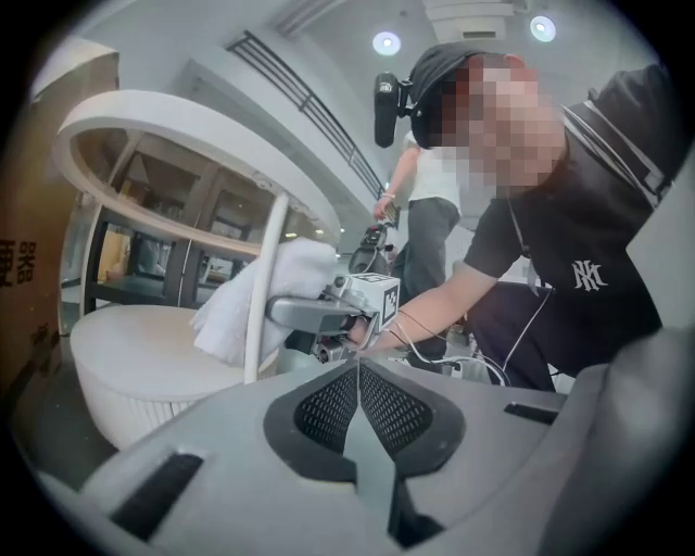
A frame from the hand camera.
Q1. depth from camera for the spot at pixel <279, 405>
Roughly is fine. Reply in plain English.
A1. The camera depth at the spot at pixel <279, 405> is 2 inches.

